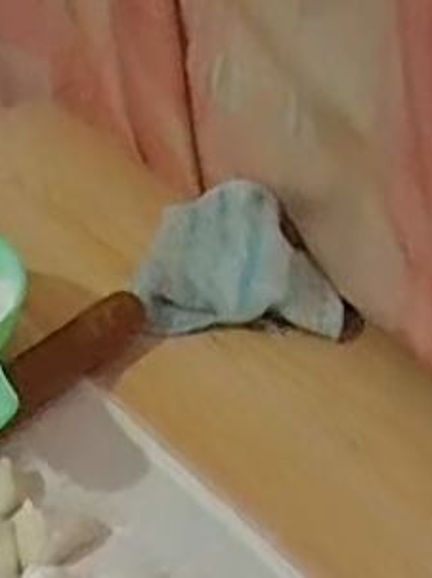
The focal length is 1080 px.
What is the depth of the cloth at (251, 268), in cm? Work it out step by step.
Edge pixels: (131, 290), (336, 290)
Actual span ≈ 12.6 cm
Apparent span = 336 − 131 = 205 px
Depth = focal length × actual span ÷ apparent span = 1080 × 12.6 ÷ 205 = 66.4 cm
